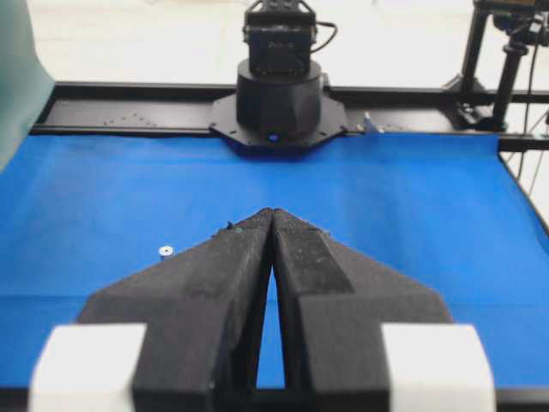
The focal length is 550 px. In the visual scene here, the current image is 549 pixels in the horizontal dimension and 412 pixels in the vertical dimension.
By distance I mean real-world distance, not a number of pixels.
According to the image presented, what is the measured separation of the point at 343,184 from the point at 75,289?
332 millimetres

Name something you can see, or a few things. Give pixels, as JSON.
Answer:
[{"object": "shaft", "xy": [166, 251]}]

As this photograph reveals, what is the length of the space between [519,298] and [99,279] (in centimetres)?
38.7

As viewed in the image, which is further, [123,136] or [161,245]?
[123,136]

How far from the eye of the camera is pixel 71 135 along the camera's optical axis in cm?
76.9

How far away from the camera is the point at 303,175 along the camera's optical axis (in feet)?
2.235

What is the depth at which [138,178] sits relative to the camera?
0.668 meters

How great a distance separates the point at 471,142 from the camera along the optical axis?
74.3cm

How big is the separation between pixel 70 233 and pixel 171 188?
0.427ft

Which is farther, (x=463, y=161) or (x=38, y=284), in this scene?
(x=463, y=161)

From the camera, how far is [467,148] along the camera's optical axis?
74.4cm

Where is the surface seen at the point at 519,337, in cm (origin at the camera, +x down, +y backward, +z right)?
(11.3, -45.4, 21.3)

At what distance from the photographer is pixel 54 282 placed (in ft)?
1.656

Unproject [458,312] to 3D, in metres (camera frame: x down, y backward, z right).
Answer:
(0.096, -0.479, 0.171)

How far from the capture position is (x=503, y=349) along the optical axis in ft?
1.451

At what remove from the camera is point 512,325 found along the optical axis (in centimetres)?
46.6

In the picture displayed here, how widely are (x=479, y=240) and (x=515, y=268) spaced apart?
4.9 cm
